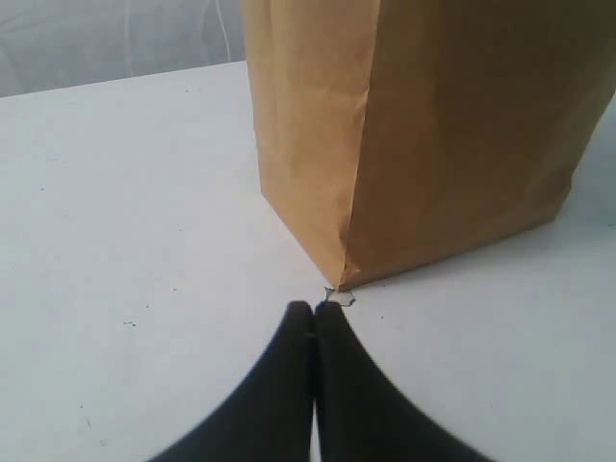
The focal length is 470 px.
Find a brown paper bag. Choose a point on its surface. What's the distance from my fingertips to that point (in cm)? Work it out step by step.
Where the fingertips would meet: pixel (312, 335), depth ≈ 12.0 cm
Brown paper bag: pixel (424, 127), depth ≈ 25.7 cm
Forward = object depth - fingertip depth = 25.7 - 12.0 = 13.7 cm
Right of the fingertips ≈ 6.3 cm
Down from the fingertips ≈ -7.6 cm
Total distance = √(forward² + right² + down²) = √(13.7² + 6.3² + (-7.6)²) = 16.9 cm
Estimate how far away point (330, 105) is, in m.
0.259
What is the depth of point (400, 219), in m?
0.293
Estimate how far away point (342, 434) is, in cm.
6.5
